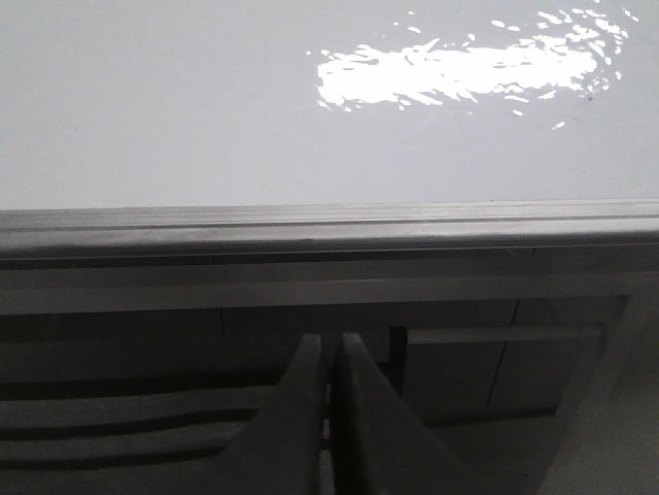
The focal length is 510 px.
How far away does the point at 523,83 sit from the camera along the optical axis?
27.0cm

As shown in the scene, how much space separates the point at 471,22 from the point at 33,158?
233 mm

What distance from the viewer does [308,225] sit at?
0.244 meters

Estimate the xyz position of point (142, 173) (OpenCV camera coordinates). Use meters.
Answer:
(-0.091, -0.026, 0.249)

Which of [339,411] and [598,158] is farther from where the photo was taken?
[598,158]

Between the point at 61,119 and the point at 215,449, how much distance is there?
276 mm

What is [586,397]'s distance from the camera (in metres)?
0.412

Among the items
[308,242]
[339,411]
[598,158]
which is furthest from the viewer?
[598,158]

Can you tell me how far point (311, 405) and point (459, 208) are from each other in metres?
0.186

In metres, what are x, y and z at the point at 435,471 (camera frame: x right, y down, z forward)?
(0.014, 0.031, 0.066)

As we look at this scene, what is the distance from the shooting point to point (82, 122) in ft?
0.827

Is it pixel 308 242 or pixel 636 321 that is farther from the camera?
pixel 636 321

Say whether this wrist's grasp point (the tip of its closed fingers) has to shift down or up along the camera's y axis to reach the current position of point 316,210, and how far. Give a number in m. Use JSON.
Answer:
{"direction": "up", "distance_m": 0.041}

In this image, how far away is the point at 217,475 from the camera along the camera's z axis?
63mm

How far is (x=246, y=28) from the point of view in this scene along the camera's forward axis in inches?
10.49

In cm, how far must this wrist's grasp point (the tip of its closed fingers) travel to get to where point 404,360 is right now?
27.2

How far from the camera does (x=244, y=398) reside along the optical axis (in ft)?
1.221

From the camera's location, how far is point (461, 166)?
25.9 cm

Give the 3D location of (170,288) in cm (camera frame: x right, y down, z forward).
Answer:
(-8.0, 3.1, 25.6)

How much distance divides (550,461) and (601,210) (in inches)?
12.32

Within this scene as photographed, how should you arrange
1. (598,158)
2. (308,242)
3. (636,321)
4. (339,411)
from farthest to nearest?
(636,321) > (598,158) > (308,242) > (339,411)

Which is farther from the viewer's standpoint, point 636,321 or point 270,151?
point 636,321

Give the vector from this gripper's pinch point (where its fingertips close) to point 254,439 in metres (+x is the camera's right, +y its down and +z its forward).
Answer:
(-0.010, -0.003, -0.044)

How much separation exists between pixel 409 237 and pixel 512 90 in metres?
0.100

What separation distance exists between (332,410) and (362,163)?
6.66 inches

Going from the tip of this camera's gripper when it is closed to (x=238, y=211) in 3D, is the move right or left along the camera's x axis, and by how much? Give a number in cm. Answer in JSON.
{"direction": "left", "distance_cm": 4.4}

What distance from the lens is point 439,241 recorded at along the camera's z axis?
0.802 ft
